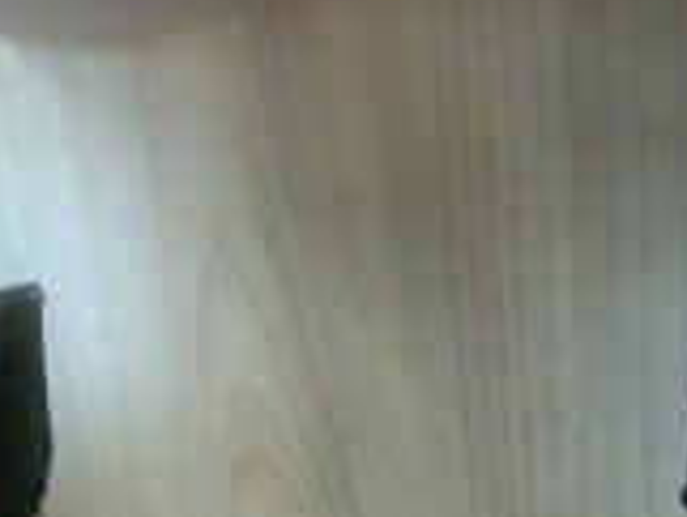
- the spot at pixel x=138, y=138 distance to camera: 7 in
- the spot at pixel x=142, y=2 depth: 7 in
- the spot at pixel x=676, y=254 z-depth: 8 in
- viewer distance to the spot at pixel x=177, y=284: 7 in
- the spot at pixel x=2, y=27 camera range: 7 in
